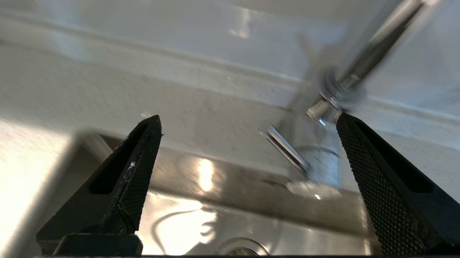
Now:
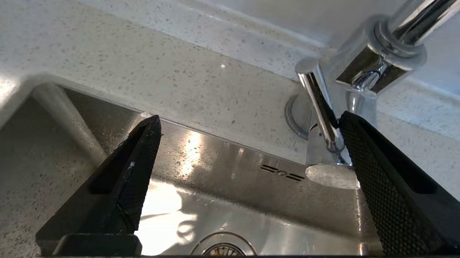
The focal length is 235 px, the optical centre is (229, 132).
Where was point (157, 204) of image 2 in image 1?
[180, 218]
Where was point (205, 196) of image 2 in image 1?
[219, 207]
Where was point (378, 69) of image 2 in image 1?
[332, 106]
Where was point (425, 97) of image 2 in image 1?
[392, 111]
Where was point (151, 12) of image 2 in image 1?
[161, 68]
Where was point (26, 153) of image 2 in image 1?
[75, 185]
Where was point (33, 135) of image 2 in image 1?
[80, 170]
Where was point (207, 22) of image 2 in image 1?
[205, 71]
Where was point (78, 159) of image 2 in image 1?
hidden
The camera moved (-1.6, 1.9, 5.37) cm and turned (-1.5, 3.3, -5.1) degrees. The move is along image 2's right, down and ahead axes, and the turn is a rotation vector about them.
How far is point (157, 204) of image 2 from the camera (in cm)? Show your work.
Match in image 1: (180, 218)
Lens distortion: small
Without the rotation = (180, 218) rotated by (1.5, -3.3, 5.1) degrees = (159, 207)
Shift in y = 207 - 204 = 3 px, too small to triangulate
Depth: about 37.0 cm
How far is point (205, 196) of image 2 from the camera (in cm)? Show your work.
Match in image 1: (219, 207)
Lens distortion: small
Without the rotation = (219, 207) rotated by (1.5, -3.3, 5.1) degrees = (199, 199)
Shift in x = 199 - 205 = -6 px, too small to triangulate
Depth: about 39.3 cm
